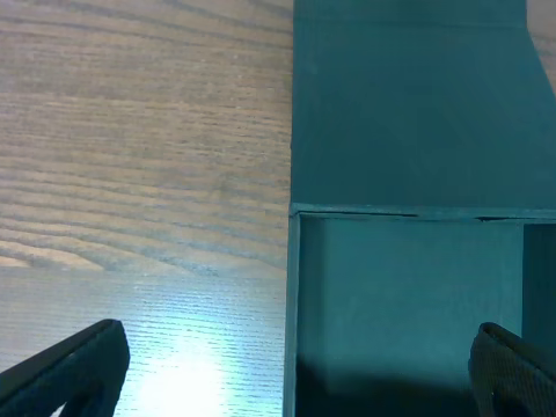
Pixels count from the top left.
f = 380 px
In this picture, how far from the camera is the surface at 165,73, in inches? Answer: The surface at 165,73 sits about 12.5 in away.
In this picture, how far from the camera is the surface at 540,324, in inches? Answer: The surface at 540,324 sits about 11.0 in away.
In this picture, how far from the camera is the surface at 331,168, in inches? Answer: The surface at 331,168 sits about 9.4 in away.
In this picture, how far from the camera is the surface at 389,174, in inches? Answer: The surface at 389,174 sits about 9.3 in away.
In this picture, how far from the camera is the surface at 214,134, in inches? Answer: The surface at 214,134 sits about 12.4 in away.
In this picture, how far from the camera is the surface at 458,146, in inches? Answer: The surface at 458,146 sits about 9.7 in away.
